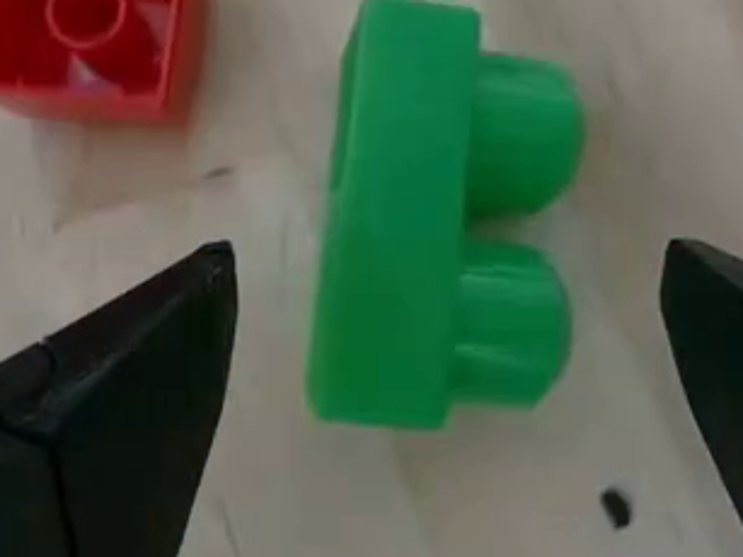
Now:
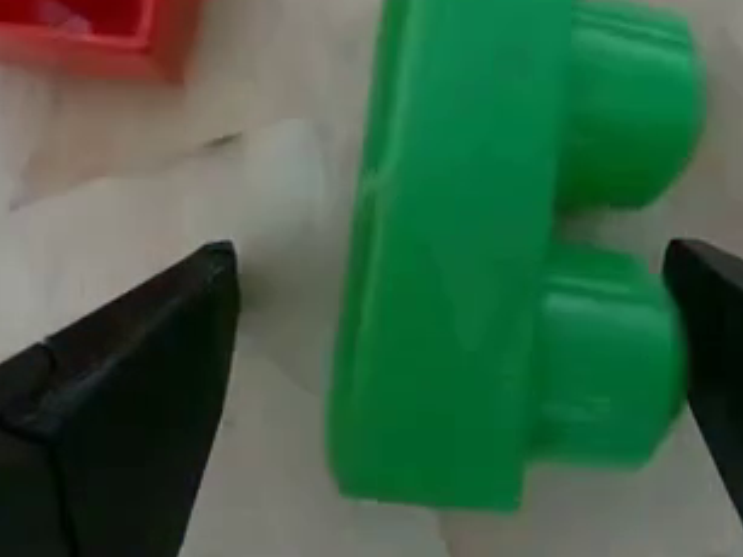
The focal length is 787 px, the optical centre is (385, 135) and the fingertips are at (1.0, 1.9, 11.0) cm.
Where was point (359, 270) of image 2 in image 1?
[327, 262]
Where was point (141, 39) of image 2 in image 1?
[159, 98]
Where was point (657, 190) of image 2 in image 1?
[549, 198]
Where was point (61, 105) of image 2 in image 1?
[92, 149]
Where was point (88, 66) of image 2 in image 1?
[115, 119]
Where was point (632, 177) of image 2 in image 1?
[531, 190]
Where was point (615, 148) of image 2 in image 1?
[517, 168]
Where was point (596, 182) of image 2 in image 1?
[505, 194]
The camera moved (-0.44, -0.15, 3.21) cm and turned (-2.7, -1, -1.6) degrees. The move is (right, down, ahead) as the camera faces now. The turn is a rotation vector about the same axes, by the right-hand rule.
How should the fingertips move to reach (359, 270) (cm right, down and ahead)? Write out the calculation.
Same point in image 1: (327, 262)
Lens distortion: small
With the camera's turn undone = (327, 262) rotated by (2.7, 1, 1.6) degrees = (338, 223)
Parallax in y = 223 - 270 = -47 px
Pixels from centre = 223 - 135 = 88 px
Depth = (focal length * move down - pixels from centre * move ahead) / parallax = (787 * (-0.15) - 88 * 3.21) / (-47) = (-118.05 - 282.48) / (-47) = -400.53 / (-47) = 8.5 cm
Right of the camera = (x - centre x) * depth / focal length = (359 - 385) * 8.5 / 787 = -0.3 cm
Down from the camera = (y - centre y) * depth / focal length = (270 - 135) * 8.5 / 787 = 1.5 cm
Offset = (right, down, depth) - fingertips = (-0.3, 1.5, 8.5) - (1.0, 1.9, 11.0) = (-1.3, -0.4, -2.5) cm
If I closed now, would that point be between the fingertips? maybe
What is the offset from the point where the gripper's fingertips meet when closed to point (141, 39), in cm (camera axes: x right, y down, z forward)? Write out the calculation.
Same point in image 1: (159, 98)
Lens distortion: small
With the camera's turn undone = (159, 98) rotated by (2.7, 1, 1.6) degrees = (175, 55)
Parallax in x = 175 - 141 = 34 px
Pixels from centre = 175 - 385 = -210 px
Depth = (focal length * move right - pixels from centre * move ahead) / parallax = (787 * (-0.44) - (-210) * 3.21) / 34 = (-346.28 - (-674.1)) / 34 = 327.82 / 34 = 9.6 cm
Right of the camera = (x - centre x) * depth / focal length = (141 - 385) * 9.6 / 787 = -3.0 cm
Down from the camera = (y - centre y) * depth / focal length = (39 - 135) * 9.6 / 787 = -1.2 cm
Offset = (right, down, depth) - fingertips = (-3.0, -1.2, 9.6) - (1.0, 1.9, 11.0) = (-4.0, -3.1, -1.4) cm
If I closed now, would that point be between the fingertips? no
